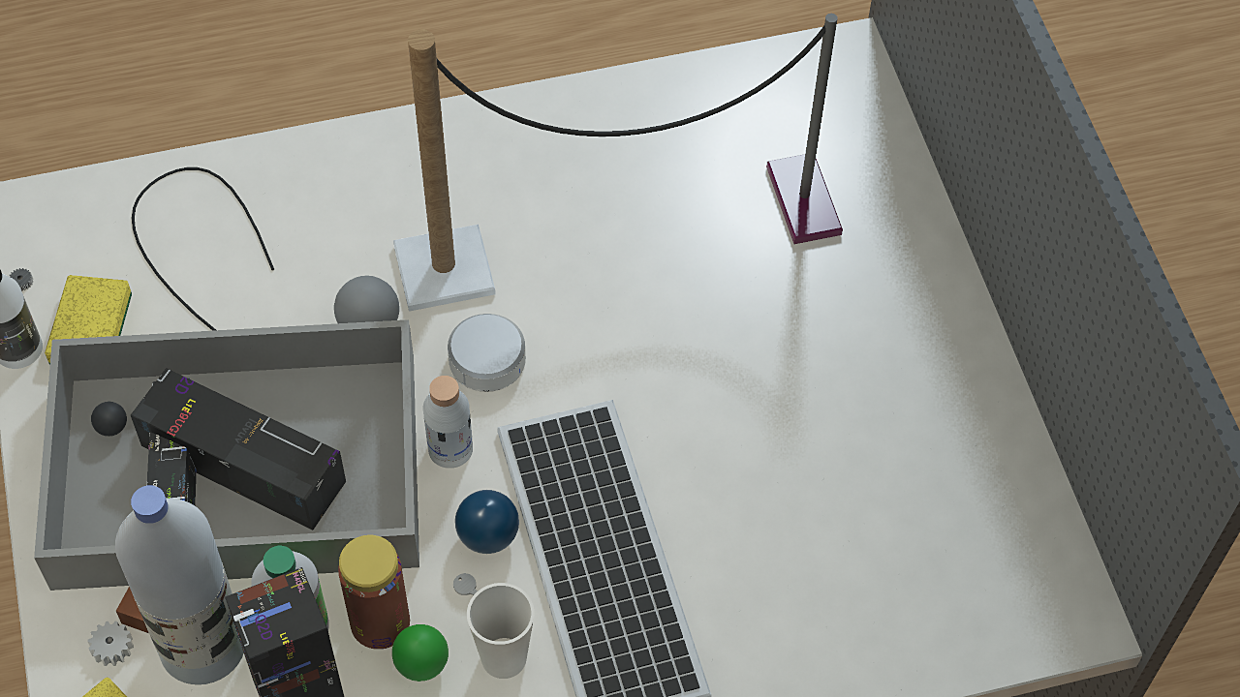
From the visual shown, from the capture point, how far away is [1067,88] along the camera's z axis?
202.6 centimetres

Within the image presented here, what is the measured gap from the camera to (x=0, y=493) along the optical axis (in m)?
2.945

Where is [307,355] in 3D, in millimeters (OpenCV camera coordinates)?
(-341, 8, 2250)

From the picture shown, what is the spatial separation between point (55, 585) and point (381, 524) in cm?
33.7

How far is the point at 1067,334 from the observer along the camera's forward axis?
83.82 inches

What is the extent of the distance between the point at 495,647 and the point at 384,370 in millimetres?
408

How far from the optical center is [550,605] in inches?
83.11

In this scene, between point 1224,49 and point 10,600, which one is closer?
point 10,600

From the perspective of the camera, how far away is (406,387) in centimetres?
217.5

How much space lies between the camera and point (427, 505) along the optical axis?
218.5cm

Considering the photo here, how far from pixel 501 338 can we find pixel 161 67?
1350 millimetres

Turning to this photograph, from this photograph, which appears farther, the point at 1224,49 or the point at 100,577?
the point at 1224,49

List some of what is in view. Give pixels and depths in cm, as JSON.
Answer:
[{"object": "gear", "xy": [22, 278], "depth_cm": 232.1}, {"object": "bottle", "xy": [448, 423], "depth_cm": 213.3}]

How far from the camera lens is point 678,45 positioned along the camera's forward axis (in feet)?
11.194

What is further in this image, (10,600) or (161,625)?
(10,600)

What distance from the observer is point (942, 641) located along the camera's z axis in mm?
2110

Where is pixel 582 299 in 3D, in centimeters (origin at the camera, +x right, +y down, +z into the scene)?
(-4.2, -5.5, 232.8)

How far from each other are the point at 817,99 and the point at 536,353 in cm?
41.7
